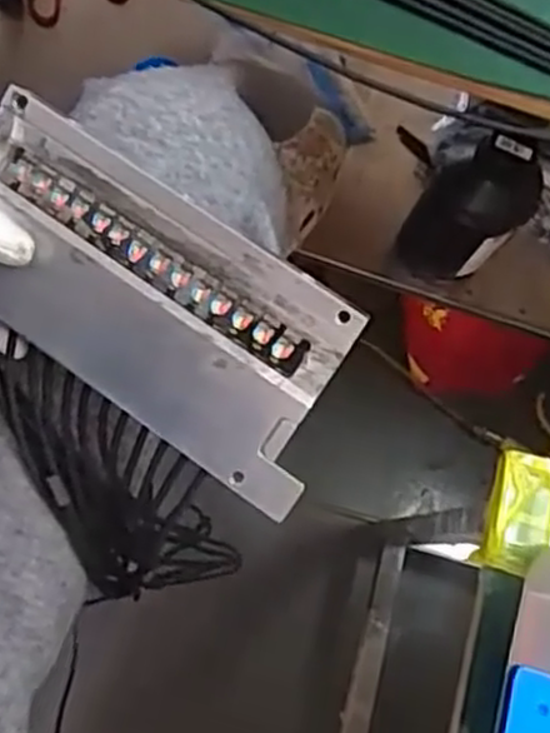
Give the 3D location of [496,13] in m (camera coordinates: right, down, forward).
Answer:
(0.123, -0.196, 0.465)

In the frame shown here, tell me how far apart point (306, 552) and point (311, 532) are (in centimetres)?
3.0

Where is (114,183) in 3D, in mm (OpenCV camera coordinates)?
(-76, -86, 393)

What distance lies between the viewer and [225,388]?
0.395 m

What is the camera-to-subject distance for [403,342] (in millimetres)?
1181

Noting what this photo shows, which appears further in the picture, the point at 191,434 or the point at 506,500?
the point at 506,500

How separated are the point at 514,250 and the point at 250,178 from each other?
0.506 meters

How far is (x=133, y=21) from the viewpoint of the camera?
928 mm

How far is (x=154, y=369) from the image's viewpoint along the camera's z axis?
400mm

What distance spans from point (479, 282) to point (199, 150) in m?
0.513

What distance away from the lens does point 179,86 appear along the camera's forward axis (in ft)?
1.478

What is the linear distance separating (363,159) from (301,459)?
1.457 ft

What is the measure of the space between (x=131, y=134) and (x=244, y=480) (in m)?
0.186

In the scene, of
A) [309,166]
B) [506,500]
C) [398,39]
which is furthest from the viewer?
[309,166]

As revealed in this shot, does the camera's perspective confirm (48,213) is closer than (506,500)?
Yes

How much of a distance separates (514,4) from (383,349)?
2.441 feet

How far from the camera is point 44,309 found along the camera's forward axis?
41.0cm

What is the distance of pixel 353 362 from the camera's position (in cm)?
119.9

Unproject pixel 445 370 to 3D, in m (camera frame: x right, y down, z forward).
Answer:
(0.230, 0.003, 1.186)

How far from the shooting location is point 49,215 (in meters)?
0.409

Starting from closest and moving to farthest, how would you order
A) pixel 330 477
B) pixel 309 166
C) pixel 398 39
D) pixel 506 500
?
1. pixel 398 39
2. pixel 506 500
3. pixel 309 166
4. pixel 330 477

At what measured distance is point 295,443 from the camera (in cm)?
119.3

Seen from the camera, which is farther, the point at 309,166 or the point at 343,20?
the point at 309,166
